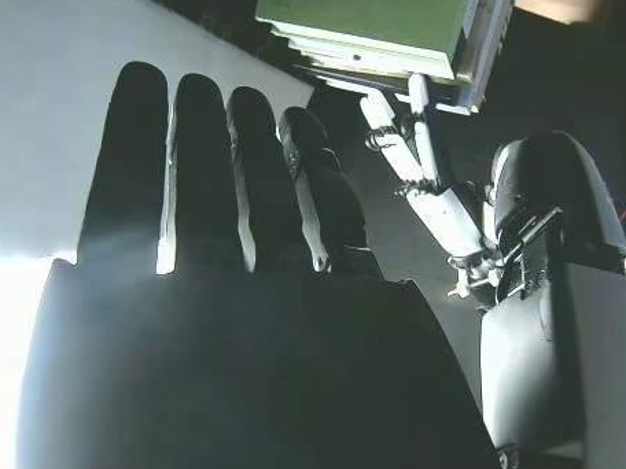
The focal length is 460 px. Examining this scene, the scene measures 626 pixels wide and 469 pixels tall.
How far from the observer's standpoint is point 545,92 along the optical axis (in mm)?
917

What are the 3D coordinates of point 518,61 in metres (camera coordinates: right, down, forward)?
(0.428, -0.364, 0.924)

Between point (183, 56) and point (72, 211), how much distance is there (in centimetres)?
20.3

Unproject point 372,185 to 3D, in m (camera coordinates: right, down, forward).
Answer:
(0.129, -0.104, 0.980)

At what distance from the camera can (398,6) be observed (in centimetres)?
36.2

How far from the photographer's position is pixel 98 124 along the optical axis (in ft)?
1.518

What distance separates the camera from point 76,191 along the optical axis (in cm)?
46.4

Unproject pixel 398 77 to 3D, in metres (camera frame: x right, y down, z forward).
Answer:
(0.087, -0.158, 0.460)

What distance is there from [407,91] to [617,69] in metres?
0.719

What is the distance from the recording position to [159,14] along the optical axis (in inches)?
18.81

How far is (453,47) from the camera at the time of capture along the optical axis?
1.155ft

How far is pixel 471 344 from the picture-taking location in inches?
36.84

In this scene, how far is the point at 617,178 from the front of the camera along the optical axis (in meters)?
0.898

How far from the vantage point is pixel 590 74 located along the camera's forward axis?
90.5cm
